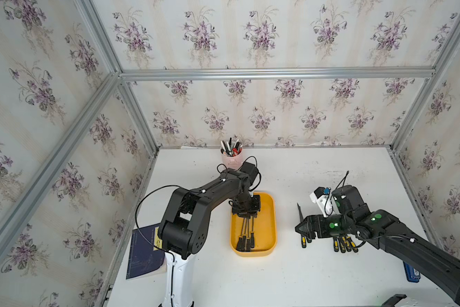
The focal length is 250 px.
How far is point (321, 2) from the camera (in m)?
0.822
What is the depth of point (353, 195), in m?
0.634
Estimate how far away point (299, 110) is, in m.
1.130
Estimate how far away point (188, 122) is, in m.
1.161
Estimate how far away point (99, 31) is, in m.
0.825
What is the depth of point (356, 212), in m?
0.631
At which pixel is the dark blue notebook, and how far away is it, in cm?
(143, 260), 87.0 cm
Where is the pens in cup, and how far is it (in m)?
(228, 148), 1.091 m
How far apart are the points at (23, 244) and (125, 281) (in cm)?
31.8
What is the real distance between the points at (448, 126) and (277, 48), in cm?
68.7
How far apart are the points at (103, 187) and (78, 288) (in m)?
0.328
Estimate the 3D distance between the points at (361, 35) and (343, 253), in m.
0.769
